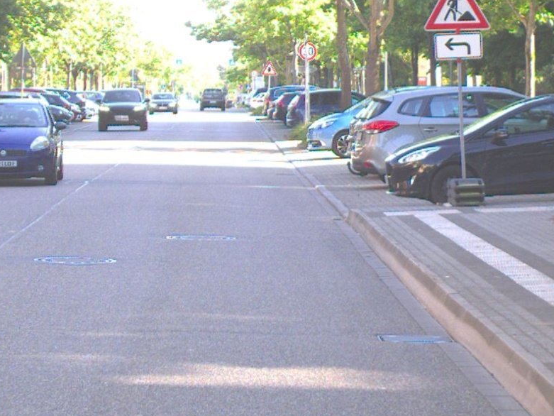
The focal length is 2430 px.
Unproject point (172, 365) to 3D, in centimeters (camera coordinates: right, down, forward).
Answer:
(-60, 90, 1397)

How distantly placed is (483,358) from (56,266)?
298 inches

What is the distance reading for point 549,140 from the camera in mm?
31868

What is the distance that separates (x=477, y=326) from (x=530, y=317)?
1.10 m

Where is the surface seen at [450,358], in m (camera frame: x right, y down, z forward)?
(1.06, 0.92, 14.99)

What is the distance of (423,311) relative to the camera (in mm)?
18344

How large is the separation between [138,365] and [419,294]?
612 centimetres

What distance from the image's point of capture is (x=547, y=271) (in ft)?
63.3

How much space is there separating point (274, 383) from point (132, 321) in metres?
3.68

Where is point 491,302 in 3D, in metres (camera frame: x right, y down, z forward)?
(1.48, 0.65, 16.80)

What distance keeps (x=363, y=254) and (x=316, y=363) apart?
9991 mm

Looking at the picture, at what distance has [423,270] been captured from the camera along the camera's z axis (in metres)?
21.5

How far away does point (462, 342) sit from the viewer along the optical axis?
52.6 ft

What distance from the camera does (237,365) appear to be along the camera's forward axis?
46.2 feet

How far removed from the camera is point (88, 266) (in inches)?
857

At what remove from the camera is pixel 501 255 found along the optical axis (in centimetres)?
2118

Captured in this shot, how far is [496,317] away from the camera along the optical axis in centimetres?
1581
